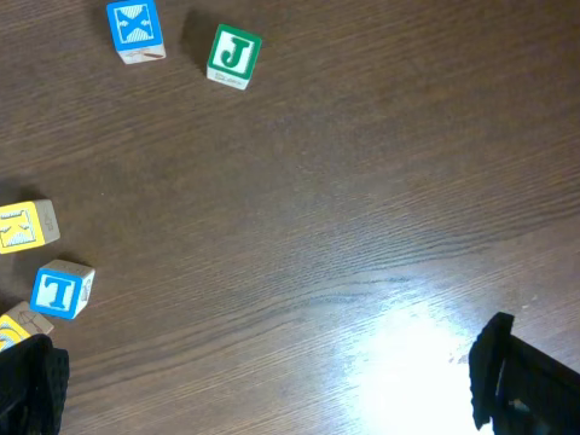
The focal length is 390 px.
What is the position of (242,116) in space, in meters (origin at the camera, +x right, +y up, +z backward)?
(-0.037, 0.077, -0.296)

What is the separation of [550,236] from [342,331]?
202 mm

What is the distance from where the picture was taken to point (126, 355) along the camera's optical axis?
0.294 metres

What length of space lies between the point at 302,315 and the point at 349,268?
2.14 inches

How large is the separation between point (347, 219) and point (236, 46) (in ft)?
0.510

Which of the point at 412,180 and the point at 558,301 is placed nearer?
the point at 412,180

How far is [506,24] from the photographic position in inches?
13.26

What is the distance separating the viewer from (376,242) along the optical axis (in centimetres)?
33.0

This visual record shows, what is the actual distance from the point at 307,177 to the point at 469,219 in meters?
0.145

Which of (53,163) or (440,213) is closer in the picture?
(53,163)

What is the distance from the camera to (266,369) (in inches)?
12.63

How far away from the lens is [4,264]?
26.8cm

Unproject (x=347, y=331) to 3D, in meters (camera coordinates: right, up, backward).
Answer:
(0.047, -0.095, -0.333)

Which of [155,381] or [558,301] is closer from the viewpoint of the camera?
[155,381]

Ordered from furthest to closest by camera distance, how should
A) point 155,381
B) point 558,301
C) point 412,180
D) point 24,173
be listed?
point 558,301 > point 412,180 > point 155,381 > point 24,173

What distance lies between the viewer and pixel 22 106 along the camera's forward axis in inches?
10.28

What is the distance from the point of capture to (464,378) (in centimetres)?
36.2

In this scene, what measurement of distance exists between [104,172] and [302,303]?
0.185 m

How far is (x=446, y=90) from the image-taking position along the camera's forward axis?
331mm

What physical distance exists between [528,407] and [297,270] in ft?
0.793

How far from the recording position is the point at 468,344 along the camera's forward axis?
0.360 meters

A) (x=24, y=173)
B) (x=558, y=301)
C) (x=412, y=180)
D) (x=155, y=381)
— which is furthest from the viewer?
(x=558, y=301)

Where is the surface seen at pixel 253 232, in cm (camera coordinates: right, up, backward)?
(-3.0, -1.2, -30.7)
